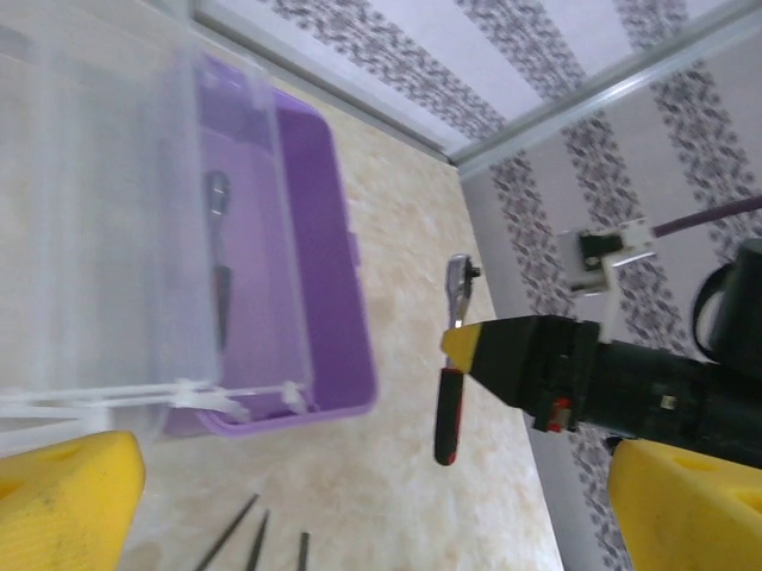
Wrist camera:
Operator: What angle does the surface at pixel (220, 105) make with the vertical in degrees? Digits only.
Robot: 6
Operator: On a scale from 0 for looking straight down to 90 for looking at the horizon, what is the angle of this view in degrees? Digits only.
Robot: 55
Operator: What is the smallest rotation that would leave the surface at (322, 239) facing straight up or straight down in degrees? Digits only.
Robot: 87
